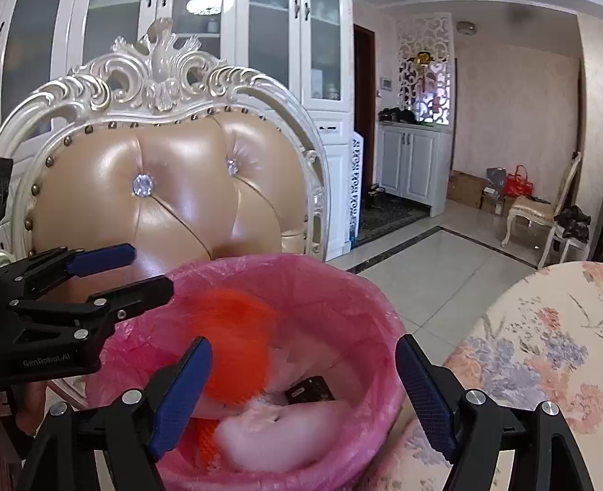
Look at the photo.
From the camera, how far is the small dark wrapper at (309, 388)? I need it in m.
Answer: The depth is 0.304 meters.
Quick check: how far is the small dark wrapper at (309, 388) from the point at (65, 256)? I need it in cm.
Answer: It's about 29.0 centimeters.
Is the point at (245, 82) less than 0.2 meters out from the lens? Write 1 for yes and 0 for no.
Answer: 0
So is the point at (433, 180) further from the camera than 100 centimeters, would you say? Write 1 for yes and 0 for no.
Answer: 1
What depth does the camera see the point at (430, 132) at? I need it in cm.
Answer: The depth is 256.4 centimeters.
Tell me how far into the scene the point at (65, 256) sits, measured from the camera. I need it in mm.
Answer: Roughly 158 millimeters.
